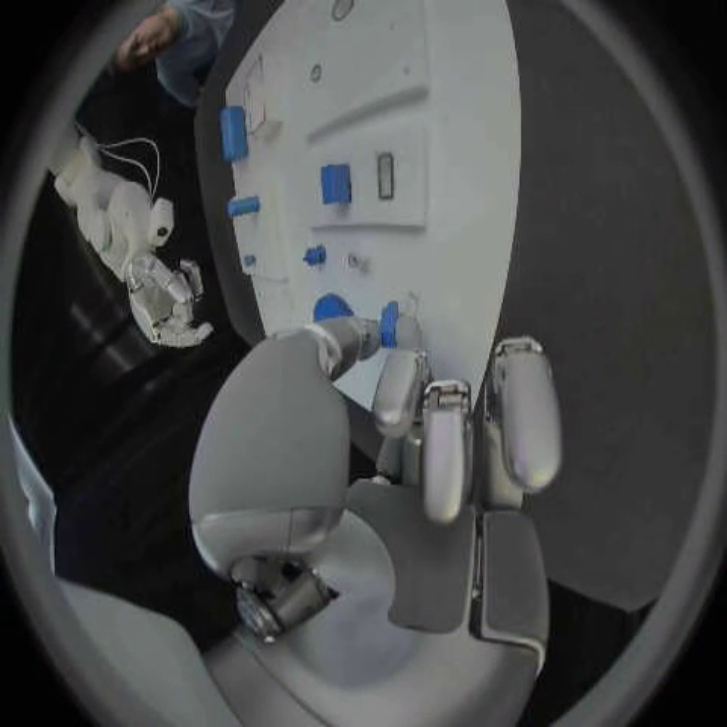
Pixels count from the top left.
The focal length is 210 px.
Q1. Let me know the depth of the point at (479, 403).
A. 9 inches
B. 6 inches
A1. B

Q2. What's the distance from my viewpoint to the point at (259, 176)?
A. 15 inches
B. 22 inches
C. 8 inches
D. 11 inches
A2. C

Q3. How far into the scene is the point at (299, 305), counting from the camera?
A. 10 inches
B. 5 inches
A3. A

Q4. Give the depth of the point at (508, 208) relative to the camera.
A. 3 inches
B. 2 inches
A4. A

